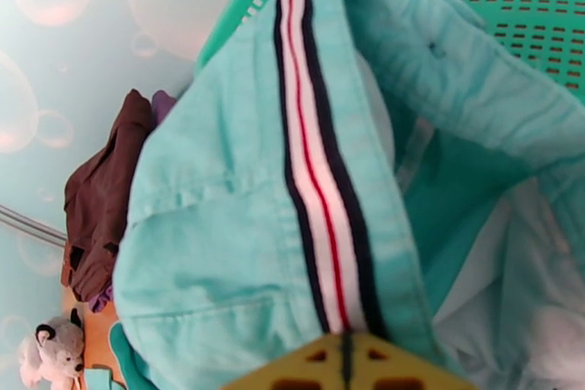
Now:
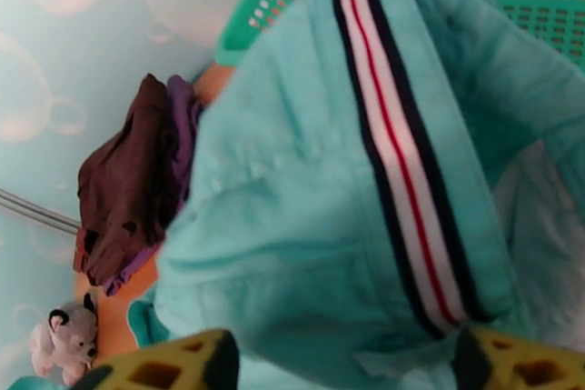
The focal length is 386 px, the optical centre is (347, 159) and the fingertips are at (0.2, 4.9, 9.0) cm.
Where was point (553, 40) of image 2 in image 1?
[550, 60]
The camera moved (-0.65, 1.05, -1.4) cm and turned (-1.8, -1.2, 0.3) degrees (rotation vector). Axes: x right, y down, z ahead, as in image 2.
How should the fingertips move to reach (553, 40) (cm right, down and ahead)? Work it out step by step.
In image 1: (550, 60)
Lens distortion: small
Corrected for the turn = (550, 60) rotated by (1.8, 1.2, -0.3) degrees = (562, 45)
Shift in x = 562 − 553 = 9 px, too small to triangulate
Depth ≈ 23.2 cm
Right of the camera ≈ 14.6 cm
Down from the camera ≈ -8.4 cm
Offset = (right, down, depth) − fingertips = (14.6, -8.4, 23.2) − (0.2, 4.9, 9.0) = (14.4, -13.3, 14.2) cm
Between the fingers? no
